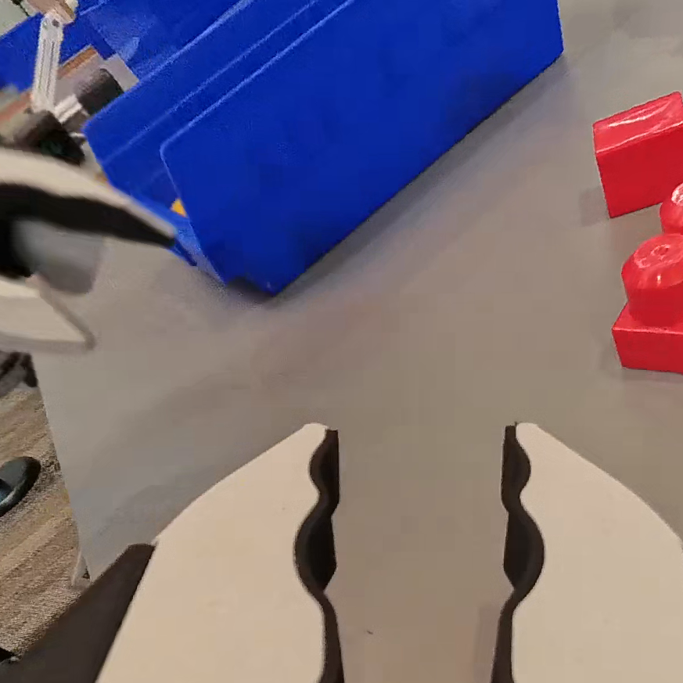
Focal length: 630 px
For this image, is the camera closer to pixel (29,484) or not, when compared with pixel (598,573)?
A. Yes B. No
B
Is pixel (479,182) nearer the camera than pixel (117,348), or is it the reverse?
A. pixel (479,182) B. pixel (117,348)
A
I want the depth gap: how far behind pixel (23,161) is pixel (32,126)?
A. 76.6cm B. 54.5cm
B
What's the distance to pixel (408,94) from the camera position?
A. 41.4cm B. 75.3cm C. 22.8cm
A
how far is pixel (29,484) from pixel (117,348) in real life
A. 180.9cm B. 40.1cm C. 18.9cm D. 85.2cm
A
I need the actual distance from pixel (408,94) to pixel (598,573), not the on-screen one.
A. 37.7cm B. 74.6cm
A
